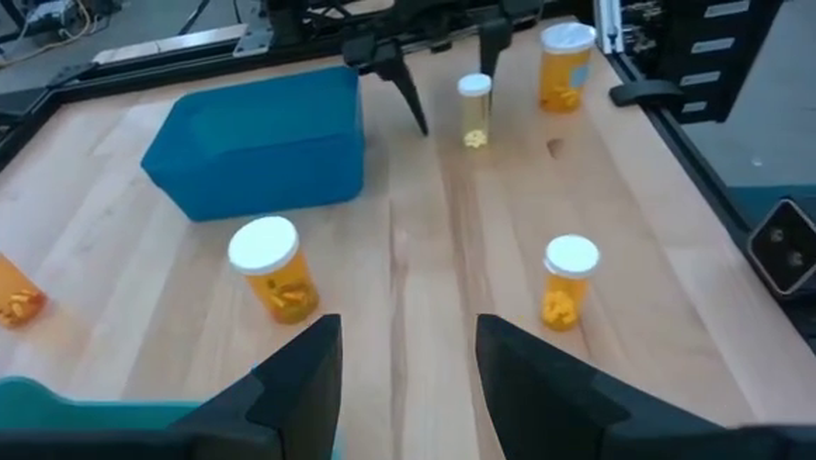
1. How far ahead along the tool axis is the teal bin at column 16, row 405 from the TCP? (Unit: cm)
9.9 cm
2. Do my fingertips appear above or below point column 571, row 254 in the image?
below
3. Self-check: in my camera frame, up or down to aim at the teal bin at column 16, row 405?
down
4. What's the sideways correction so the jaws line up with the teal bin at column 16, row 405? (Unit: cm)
left: 19.7 cm
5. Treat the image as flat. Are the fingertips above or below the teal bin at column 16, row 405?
above
